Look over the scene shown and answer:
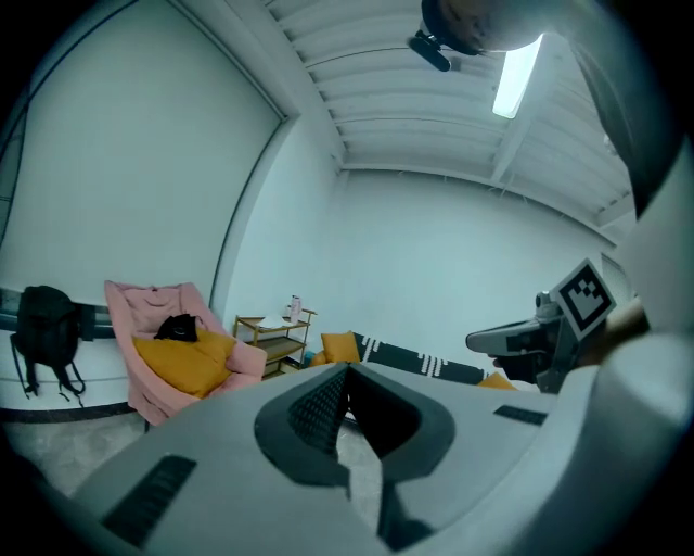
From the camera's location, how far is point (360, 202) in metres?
2.187

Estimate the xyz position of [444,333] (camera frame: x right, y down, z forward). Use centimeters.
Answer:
(109.5, 63.9, 164.0)

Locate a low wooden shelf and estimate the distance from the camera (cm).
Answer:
[271, 339], 156.5 cm

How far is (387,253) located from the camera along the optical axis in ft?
6.465

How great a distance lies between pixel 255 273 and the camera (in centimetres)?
134.5

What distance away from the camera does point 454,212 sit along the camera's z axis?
1.773 metres

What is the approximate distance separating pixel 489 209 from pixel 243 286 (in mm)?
2913

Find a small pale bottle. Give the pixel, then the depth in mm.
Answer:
(293, 307), 1588 mm

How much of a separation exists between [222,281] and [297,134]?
1.627 metres

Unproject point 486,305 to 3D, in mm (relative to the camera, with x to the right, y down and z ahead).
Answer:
(1593, 323, 1529)

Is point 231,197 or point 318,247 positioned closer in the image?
point 231,197

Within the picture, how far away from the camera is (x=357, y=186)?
2.249 m

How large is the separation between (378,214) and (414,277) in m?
0.951

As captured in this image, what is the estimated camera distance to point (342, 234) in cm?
219.7

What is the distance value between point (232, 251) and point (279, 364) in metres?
1.396

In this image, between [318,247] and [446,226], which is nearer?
[446,226]

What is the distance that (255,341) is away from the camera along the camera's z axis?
104.5 cm

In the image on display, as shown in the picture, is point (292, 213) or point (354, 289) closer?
point (292, 213)

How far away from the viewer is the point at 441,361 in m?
1.519
